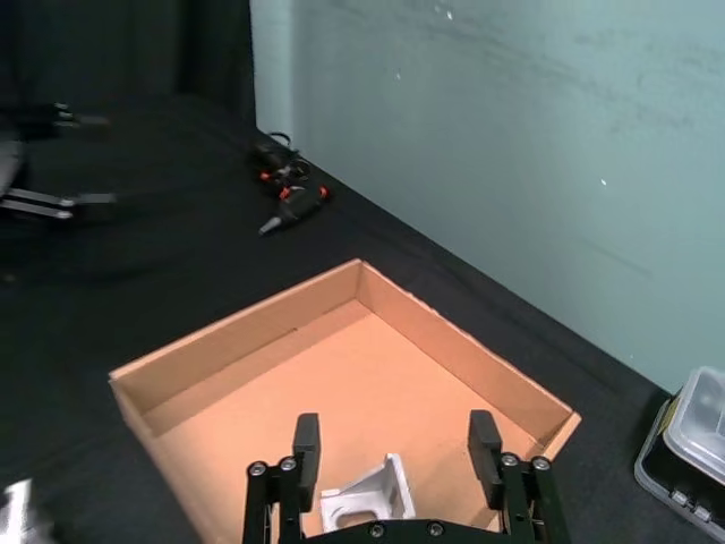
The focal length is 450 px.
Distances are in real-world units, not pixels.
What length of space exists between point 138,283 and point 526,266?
585 millimetres

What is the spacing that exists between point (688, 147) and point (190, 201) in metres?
0.57

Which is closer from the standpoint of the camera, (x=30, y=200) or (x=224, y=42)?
(x=30, y=200)

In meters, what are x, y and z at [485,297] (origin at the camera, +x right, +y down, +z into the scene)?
(0.118, 0.023, 0.424)

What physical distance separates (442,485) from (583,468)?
10.2cm

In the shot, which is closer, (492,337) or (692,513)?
(692,513)

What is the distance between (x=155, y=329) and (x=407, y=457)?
207 mm

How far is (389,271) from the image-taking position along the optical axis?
43.8 cm

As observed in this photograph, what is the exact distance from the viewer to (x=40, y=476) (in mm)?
241

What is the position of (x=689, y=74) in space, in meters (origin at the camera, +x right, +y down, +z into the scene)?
(0.367, -0.223, 0.496)

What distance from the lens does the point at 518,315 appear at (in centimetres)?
40.9

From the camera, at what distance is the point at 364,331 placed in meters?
0.36

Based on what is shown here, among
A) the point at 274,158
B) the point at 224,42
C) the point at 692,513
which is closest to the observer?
the point at 692,513

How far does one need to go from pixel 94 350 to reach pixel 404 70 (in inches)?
27.02

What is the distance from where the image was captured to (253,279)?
401 mm

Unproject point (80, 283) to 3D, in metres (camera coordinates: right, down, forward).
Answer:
(-0.230, 0.009, 0.363)

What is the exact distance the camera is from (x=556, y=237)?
26.63 inches

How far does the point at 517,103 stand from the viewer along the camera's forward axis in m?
0.65

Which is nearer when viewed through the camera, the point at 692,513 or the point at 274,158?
the point at 692,513

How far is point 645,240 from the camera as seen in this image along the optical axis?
1.920 feet

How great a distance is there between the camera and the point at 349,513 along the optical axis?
9.45 inches

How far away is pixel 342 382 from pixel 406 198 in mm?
627

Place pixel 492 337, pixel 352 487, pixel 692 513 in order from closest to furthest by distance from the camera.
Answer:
pixel 352 487 → pixel 692 513 → pixel 492 337
